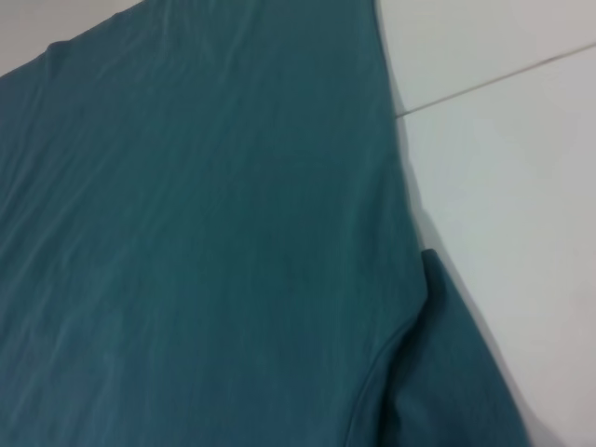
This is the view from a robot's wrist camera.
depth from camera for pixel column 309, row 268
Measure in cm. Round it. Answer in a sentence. Measured from the camera, pixel column 309, row 268 is 29 cm away.
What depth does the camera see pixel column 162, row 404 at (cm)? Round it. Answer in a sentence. From the viewpoint of this photo, pixel column 162, row 404 is 29 cm away.
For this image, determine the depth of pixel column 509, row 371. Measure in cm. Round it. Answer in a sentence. Pixel column 509, row 371 lies at roughly 22 cm from the camera.
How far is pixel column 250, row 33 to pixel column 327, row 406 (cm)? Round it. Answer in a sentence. The distance separating pixel column 250, row 33 and pixel column 327, row 406 is roughly 32 cm.
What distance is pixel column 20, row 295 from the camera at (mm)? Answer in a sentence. The z-distance from the camera to pixel column 20, row 295 is 396 mm.
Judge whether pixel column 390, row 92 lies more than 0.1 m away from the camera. yes
